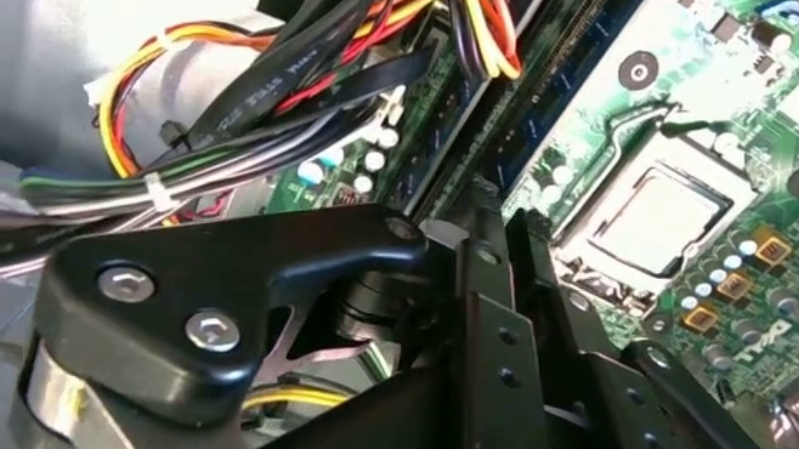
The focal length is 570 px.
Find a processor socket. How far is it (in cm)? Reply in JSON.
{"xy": [660, 206], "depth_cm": 18.9}
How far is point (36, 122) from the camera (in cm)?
19.2
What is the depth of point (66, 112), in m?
0.19
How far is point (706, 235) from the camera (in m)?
0.20
